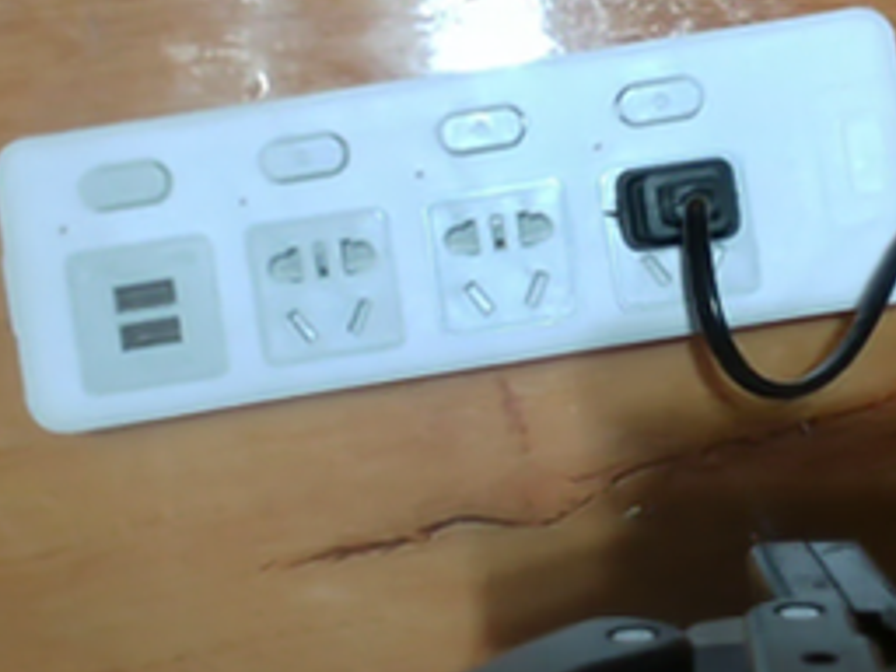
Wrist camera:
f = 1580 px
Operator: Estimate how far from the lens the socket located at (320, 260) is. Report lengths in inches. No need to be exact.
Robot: Maybe 14 in.
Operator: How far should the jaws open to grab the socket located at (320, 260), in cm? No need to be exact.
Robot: Maybe 3 cm.
